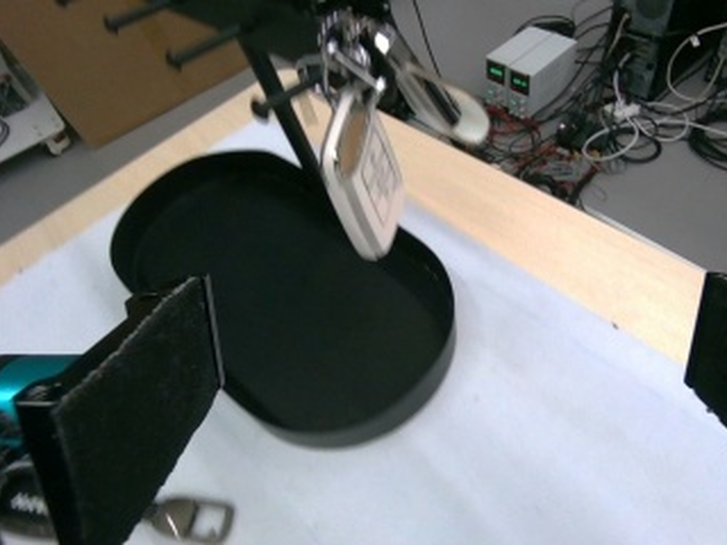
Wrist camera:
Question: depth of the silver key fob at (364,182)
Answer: 7.6in

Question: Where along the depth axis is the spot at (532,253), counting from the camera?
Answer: 14.1in

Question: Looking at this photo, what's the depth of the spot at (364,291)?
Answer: 13.6in

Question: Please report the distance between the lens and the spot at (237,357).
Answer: 13.3in

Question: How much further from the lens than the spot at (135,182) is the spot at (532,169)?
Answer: 28.0in

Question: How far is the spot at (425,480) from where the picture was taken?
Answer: 10.4in

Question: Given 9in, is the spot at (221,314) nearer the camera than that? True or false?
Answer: False

